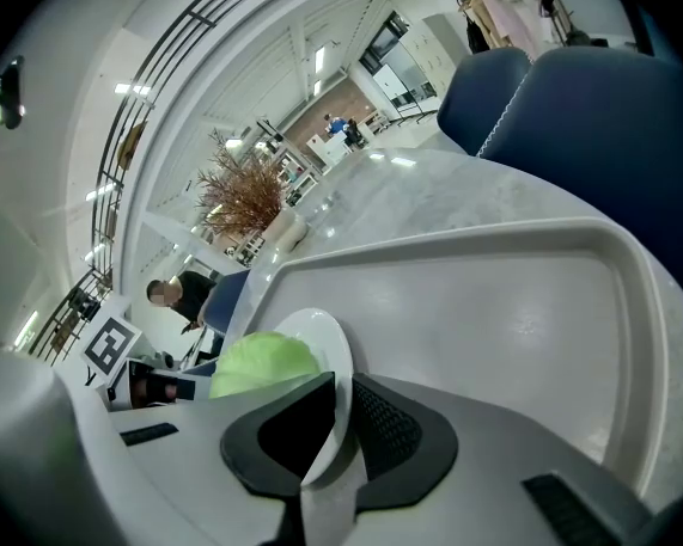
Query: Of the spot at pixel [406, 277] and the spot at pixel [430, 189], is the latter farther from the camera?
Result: Yes.
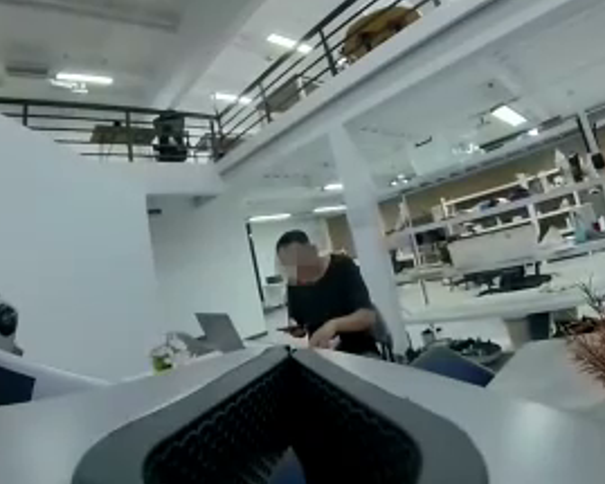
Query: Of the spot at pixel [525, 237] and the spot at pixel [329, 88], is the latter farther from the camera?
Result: Yes.
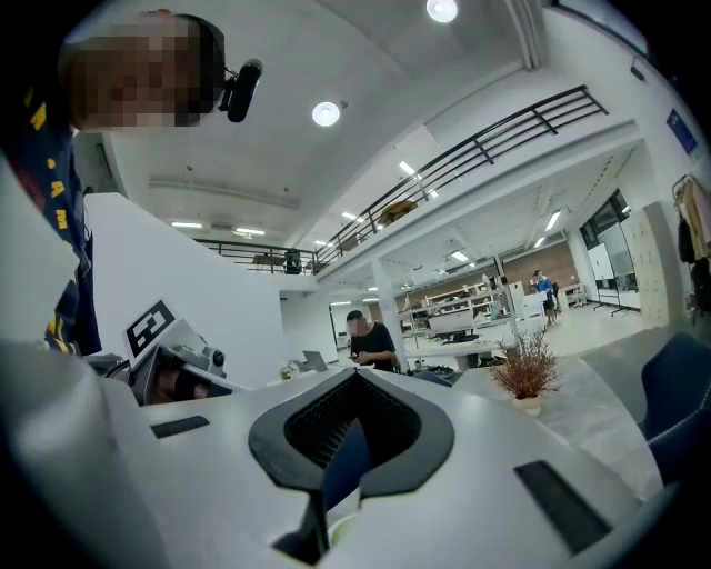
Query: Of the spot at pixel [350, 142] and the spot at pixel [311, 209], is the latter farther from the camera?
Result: Yes.
